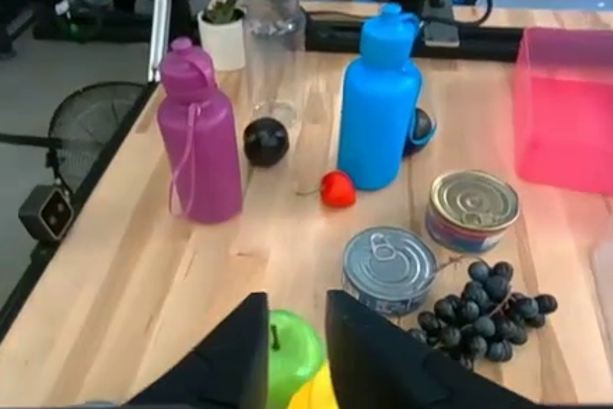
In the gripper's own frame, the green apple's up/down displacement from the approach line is 5.5 in down.
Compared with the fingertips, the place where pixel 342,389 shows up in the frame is lower.
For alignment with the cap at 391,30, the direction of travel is right.
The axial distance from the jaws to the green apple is 7.7 in.
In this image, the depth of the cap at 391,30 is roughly 15.9 in.
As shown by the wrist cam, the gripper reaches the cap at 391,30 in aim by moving up.
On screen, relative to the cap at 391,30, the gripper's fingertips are lower.
